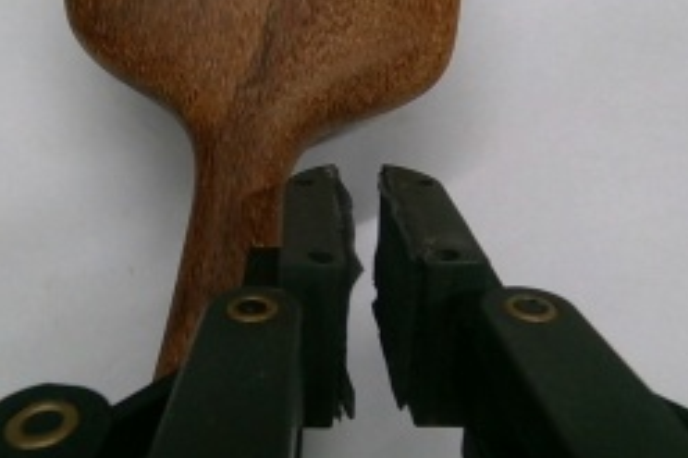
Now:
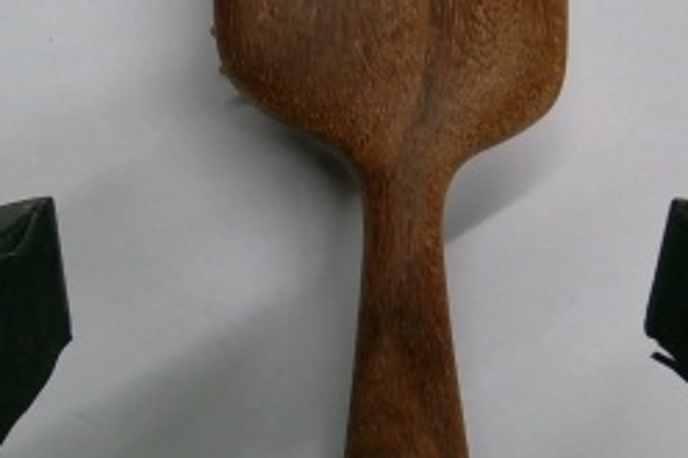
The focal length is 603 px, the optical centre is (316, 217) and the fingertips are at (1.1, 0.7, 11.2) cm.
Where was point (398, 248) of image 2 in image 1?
[217, 216]
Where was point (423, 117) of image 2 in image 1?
[258, 75]
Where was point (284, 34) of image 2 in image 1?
out of view
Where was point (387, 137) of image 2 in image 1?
[216, 94]
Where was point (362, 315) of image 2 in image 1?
[175, 292]
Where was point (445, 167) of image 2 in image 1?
[284, 133]
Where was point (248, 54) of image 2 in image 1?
[86, 3]
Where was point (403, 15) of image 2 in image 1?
out of view
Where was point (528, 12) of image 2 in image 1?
out of view
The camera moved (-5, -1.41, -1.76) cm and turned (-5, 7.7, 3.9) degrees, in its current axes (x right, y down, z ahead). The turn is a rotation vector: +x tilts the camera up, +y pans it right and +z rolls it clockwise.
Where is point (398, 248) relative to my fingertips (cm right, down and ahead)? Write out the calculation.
Same point in image 1: (217, 216)
Lens distortion: small
Corrected for the turn = (217, 216) rotated by (5, -7.7, -3.9) degrees = (129, 172)
Parallax in x = 129 - 398 = -269 px
Pixels from centre = 129 - 316 = -187 px
Depth = (focal length * move right - pixels from centre * move ahead) / parallax = (603 * (-5) - (-187) * (-1.76)) / (-269) = (-3015 - 329.12) / (-269) = -3344.12 / (-269) = 12.4 cm
Right of the camera = (x - centre x) * depth / focal length = (398 - 316) * 12.4 / 603 = 1.7 cm
Down from the camera = (y - centre y) * depth / focal length = (248 - 217) * 12.4 / 603 = 0.6 cm
From the fingertips = (right, down, depth) - fingertips = (1.7, 0.6, 12.4) - (1.1, 0.7, 11.2) = (0.6, -0.1, 1.2) cm
Between the fingers? maybe
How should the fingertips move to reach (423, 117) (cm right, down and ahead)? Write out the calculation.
Same point in image 1: (258, 75)
Lens distortion: small
Corrected for the turn = (258, 75) rotated by (5, -7.7, -3.9) degrees = (160, 21)
Parallax in x = 160 - 423 = -263 px
Pixels from centre = 160 - 316 = -156 px
Depth = (focal length * move right - pixels from centre * move ahead) / parallax = (603 * (-5) - (-156) * (-1.76)) / (-263) = (-3015 - 274.56) / (-263) = -3289.56 / (-263) = 12.5 cm
Right of the camera = (x - centre x) * depth / focal length = (423 - 316) * 12.5 / 603 = 2.2 cm
Down from the camera = (y - centre y) * depth / focal length = (117 - 217) * 12.5 / 603 = -2.1 cm
From the fingertips = (right, down, depth) - fingertips = (2.2, -2.1, 12.5) - (1.1, 0.7, 11.2) = (1.1, -2.8, 1.3) cm
Between the fingers? no
